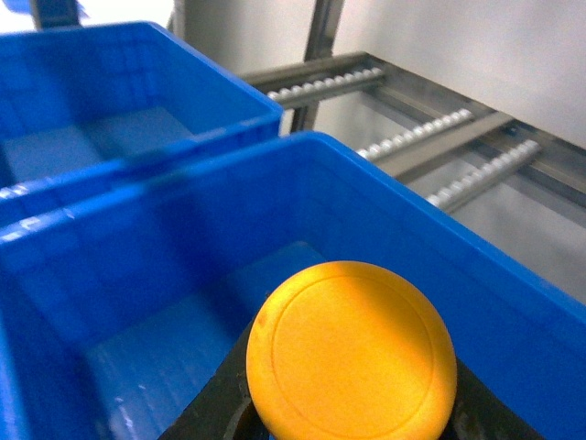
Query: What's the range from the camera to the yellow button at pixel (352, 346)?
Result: 6.6 cm
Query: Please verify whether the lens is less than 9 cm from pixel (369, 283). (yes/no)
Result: yes
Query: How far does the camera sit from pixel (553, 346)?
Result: 26.4 cm
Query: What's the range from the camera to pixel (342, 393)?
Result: 6.2 cm
